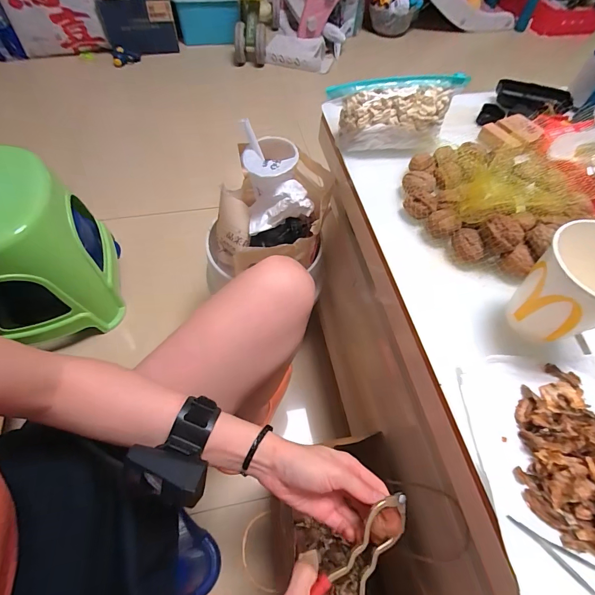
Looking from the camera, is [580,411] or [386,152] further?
[386,152]

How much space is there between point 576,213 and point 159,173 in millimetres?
2063

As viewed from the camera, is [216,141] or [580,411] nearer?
[580,411]

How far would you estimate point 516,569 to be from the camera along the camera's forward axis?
9.70 inches

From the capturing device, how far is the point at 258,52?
163.7 centimetres

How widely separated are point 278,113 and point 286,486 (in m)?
1.874

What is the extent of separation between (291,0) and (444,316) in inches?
91.35

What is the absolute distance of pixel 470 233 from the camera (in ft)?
1.242

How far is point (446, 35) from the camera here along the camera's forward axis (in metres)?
2.006

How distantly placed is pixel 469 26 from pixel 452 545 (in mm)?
2682

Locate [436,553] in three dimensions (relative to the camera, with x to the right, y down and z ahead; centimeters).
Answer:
(14.4, 26.6, 36.0)

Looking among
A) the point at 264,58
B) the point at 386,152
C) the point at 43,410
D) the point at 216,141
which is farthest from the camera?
the point at 216,141

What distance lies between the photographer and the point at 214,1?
161.7 centimetres

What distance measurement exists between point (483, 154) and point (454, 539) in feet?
1.526

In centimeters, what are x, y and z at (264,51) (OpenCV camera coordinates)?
(-16.5, -119.6, 164.1)

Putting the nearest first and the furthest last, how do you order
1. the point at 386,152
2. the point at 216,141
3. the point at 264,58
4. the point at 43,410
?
the point at 43,410
the point at 386,152
the point at 264,58
the point at 216,141

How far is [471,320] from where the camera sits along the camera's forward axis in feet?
1.163

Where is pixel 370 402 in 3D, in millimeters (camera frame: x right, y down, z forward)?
(165, 238, 780)

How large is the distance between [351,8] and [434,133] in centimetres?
192.4

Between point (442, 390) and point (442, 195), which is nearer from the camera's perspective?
point (442, 390)

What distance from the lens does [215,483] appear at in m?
0.681

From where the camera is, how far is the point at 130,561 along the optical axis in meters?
0.356

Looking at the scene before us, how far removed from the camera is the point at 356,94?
1.490ft
